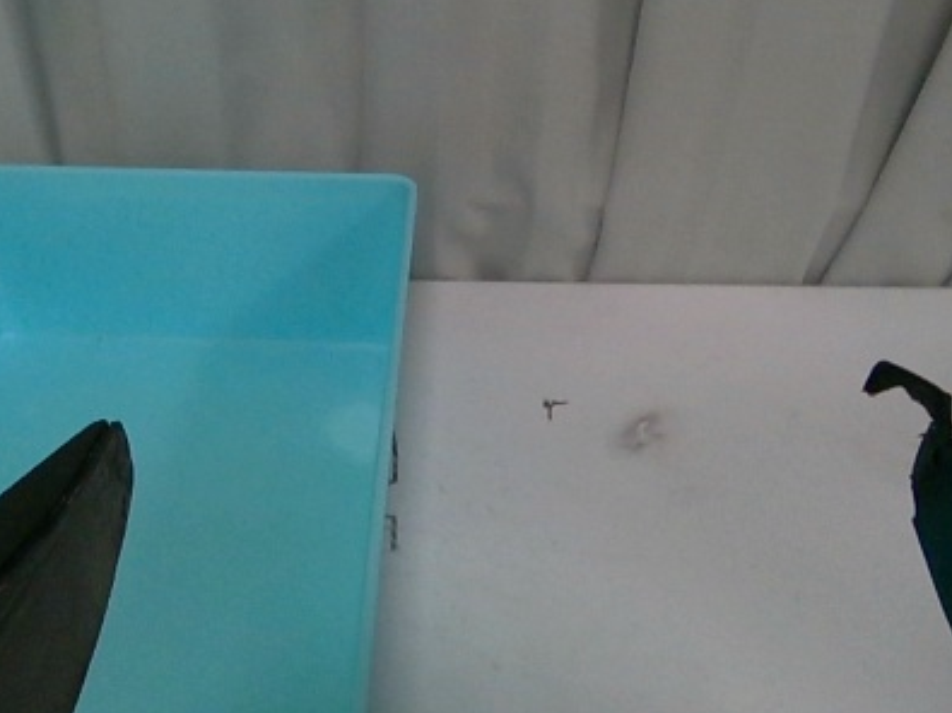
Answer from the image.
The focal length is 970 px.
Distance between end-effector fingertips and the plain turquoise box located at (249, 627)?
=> 30.8 centimeters
